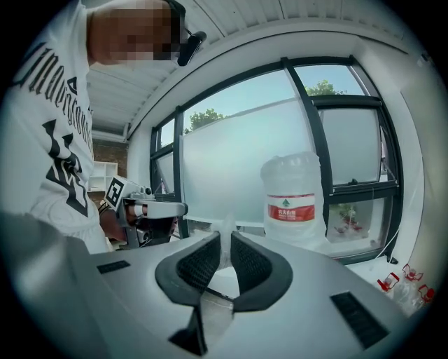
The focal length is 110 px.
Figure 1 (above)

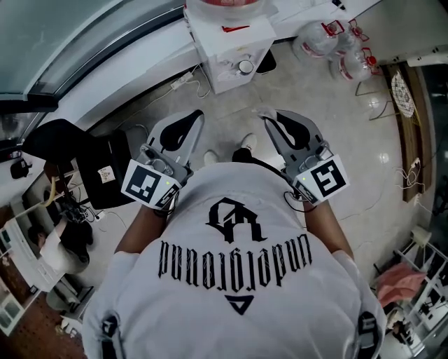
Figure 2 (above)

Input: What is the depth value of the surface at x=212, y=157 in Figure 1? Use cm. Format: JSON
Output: {"value_cm": 126}
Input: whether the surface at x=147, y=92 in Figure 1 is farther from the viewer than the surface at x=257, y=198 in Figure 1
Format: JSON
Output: {"value": true}
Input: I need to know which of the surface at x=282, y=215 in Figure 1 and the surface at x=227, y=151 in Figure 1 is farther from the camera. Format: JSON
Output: {"value": "surface at x=227, y=151 in Figure 1"}
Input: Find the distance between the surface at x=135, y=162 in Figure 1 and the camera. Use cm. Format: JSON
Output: {"value_cm": 183}
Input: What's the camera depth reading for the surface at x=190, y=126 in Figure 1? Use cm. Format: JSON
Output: {"value_cm": 149}
